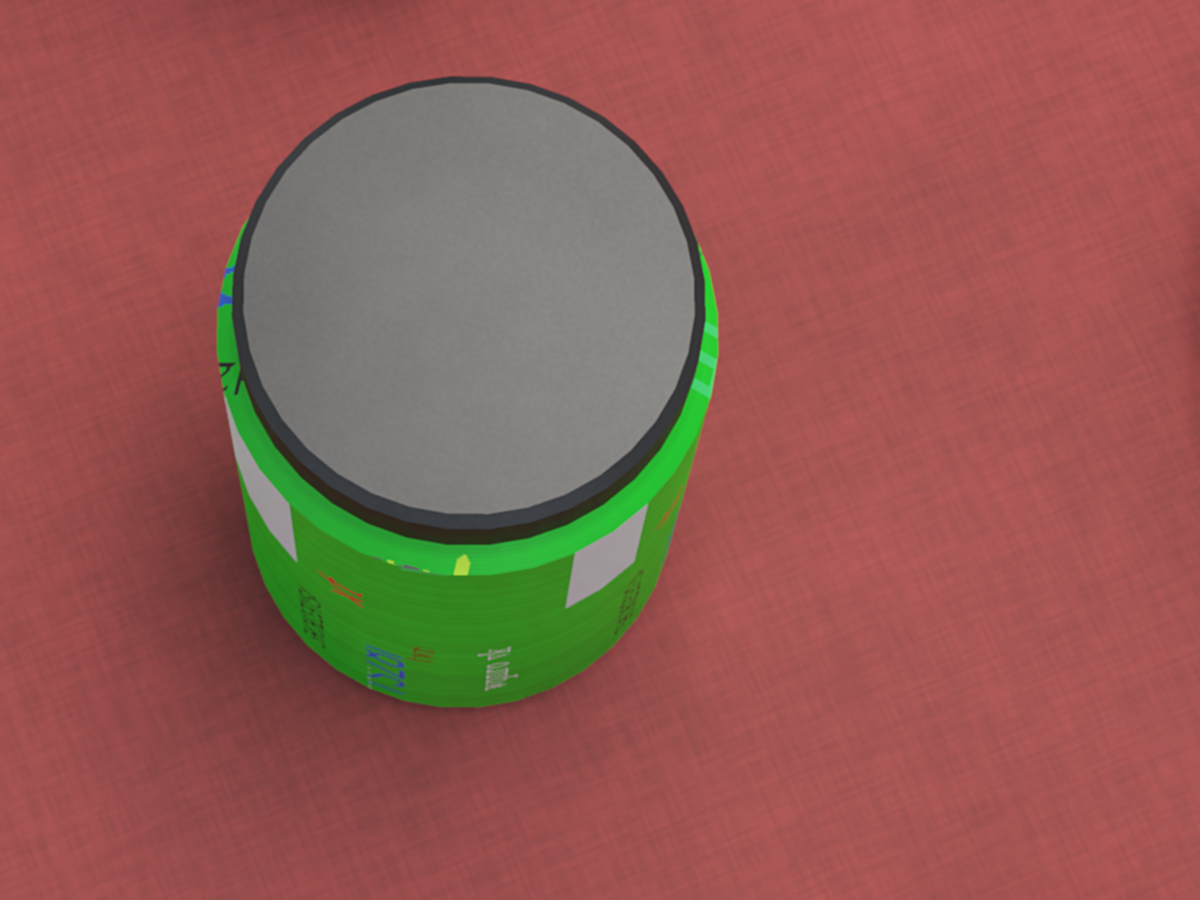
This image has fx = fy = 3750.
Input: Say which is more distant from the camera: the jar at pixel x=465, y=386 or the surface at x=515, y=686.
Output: the surface at x=515, y=686
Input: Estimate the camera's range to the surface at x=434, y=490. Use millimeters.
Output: roughly 593 mm
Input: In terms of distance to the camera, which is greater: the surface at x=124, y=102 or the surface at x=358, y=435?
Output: the surface at x=124, y=102
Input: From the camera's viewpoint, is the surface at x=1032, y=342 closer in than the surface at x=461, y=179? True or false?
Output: false
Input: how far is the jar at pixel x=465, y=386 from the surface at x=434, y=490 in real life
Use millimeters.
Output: roughly 18 mm
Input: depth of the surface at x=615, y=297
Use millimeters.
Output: roughly 603 mm
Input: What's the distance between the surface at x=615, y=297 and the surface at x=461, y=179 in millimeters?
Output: roughly 32 mm
